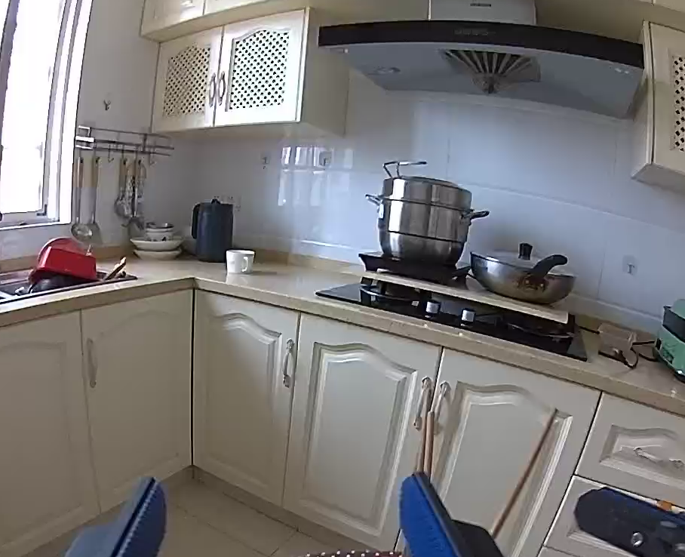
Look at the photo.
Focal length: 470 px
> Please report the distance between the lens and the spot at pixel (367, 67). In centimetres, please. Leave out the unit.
143.7
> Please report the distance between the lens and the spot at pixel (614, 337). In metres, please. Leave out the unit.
1.089
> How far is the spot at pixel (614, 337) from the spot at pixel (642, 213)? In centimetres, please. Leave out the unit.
52.3
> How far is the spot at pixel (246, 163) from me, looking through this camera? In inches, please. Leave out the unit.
79.0
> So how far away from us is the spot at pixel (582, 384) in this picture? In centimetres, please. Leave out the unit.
93.9
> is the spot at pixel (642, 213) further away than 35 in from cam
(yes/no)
Yes
